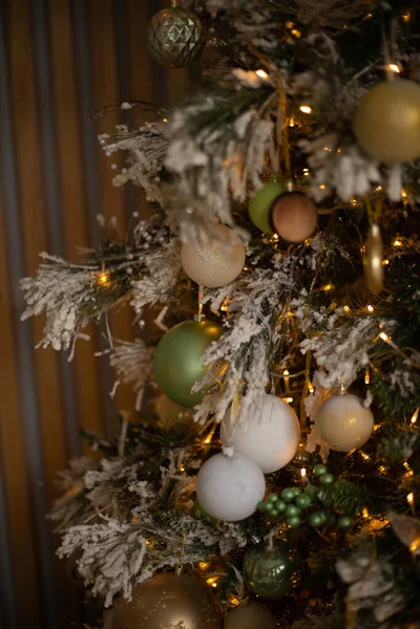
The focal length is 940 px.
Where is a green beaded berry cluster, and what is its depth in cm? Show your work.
Position in the image: (303, 502)
Endpoints: (260, 502), (351, 518)
Apparent size = sqrt((351 - 260)^2 + (518 - 502)^2) = 92 px
True size ≈ 8.6 cm
Depth = focal length * true size / apparent size = 940 * 8.6 / 92 = 87.9 cm
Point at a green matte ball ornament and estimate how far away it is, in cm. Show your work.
Position in the image: (184, 360)
Endpoints: (172, 399), (195, 321)
Apparent size = sqrt((195 - 172)^2 + (399 - 321)^2) = 81 px
True size ≈ 8.3 cm
Depth = focal length * true size / apparent size = 940 * 8.3 / 81 = 96.3 cm
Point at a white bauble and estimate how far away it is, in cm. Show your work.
Position in the image: (266, 435)
Endpoints: (224, 445), (299, 426)
Apparent size = sqrt((299 - 224)^2 + (445 - 426)^2) = 77 px
True size ≈ 7.4 cm
Depth = focal length * true size / apparent size = 940 * 7.4 / 77 = 90.3 cm
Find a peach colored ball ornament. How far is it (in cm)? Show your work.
Position in the image: (214, 258)
Endpoints: (186, 273), (243, 243)
Apparent size = sqrt((243 - 186)^2 + (273 - 243)^2) = 64 px
True size ≈ 6.1 cm
Depth = focal length * true size / apparent size = 940 * 6.1 / 64 = 89.6 cm
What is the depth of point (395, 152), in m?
0.751
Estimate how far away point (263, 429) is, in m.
0.886
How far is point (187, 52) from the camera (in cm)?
93.8
